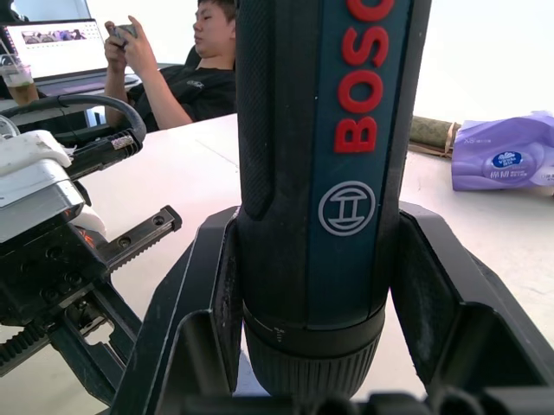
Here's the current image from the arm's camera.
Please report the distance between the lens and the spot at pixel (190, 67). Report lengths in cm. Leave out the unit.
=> 106.9
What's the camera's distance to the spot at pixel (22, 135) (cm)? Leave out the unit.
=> 10.0
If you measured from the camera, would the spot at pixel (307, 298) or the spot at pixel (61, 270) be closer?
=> spot at pixel (307, 298)
